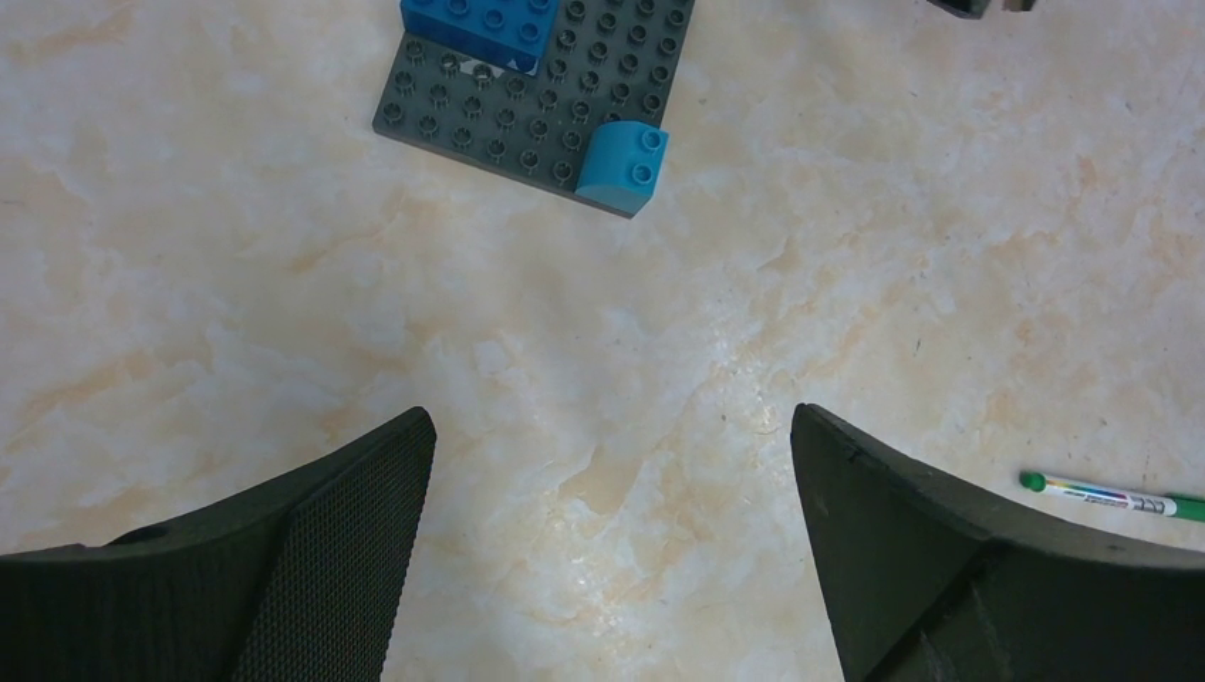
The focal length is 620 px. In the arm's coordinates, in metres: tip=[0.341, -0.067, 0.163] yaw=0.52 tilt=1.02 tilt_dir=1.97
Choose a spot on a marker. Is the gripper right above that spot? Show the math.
Marker: at (1168, 505)
Going straight down, the gripper lands at: (554, 422)
Error right in the image ≈ 0.365 m
Error up in the image ≈ -0.048 m
Image right, in the arm's axes = (cos(yaw), sin(yaw)) = (cos(0.52), sin(0.52)) = (0.868, 0.497)
Image up, in the arm's axes = (-sin(yaw), cos(yaw)) = (-0.497, 0.868)
Move = error right × image right + error up × image up = 0.365 × (0.868, 0.497) + (-0.048) × (-0.497, 0.868) = (0.341, 0.140) m
New position = tip + move = (0.341, -0.067) + (0.341, 0.140) = (0.682, 0.073) m
Length of the move = √(0.341² + 0.140²) = 0.369 m
Lined up (within 0.02 m)? 0.369 ≥ 0.02, so no
